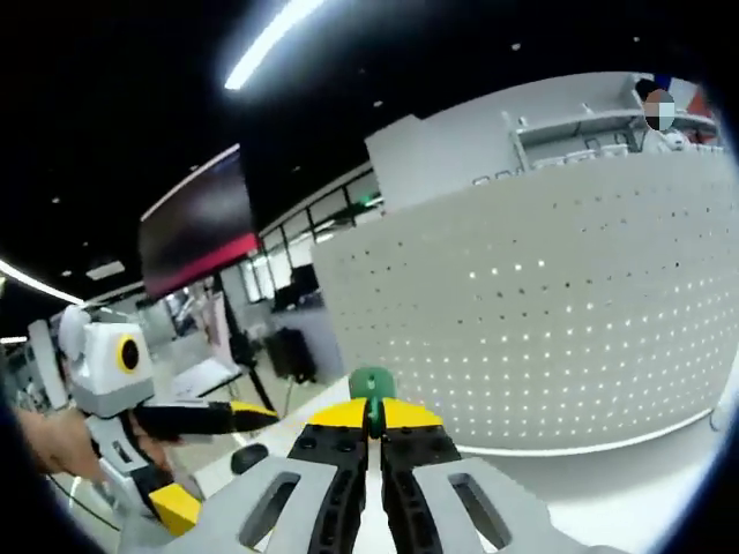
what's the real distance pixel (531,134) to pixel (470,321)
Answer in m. Approximately 2.19m.
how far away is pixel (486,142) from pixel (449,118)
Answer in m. Approximately 0.55m.
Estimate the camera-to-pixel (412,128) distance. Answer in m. Approximately 2.50m.
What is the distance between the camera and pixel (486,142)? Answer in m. Approximately 2.17m.
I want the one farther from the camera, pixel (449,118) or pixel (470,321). Pixel (449,118).
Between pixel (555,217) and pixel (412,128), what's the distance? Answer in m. Approximately 2.97m.
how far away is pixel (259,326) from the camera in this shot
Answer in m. Approximately 4.63m.
